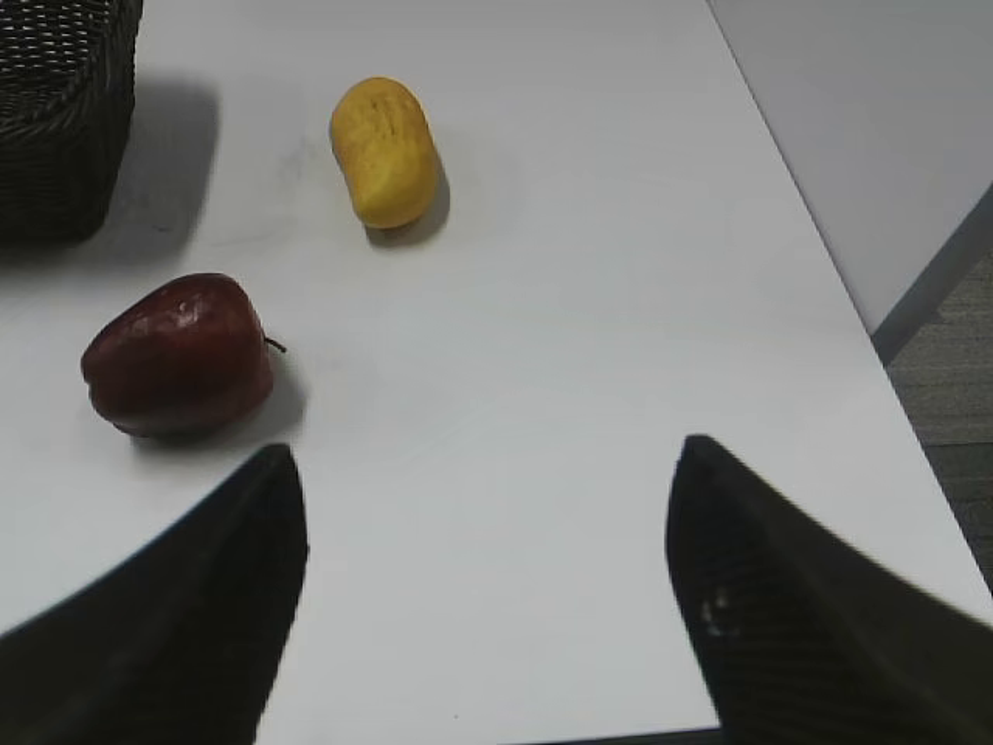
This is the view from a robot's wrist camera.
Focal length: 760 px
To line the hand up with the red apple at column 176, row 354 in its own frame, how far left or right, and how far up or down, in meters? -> The gripper should go 0.135 m left and 0.070 m down.
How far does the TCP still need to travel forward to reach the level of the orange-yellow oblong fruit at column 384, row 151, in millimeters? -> 352 mm along the approach axis.
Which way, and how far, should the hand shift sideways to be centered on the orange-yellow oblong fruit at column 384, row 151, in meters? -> 0.056 m left, approximately.
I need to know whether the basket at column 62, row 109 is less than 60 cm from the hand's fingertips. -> yes
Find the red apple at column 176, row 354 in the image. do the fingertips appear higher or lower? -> The fingertips are lower in the image.
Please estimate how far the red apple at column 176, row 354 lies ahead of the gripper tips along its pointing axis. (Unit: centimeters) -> About 20.8 cm.
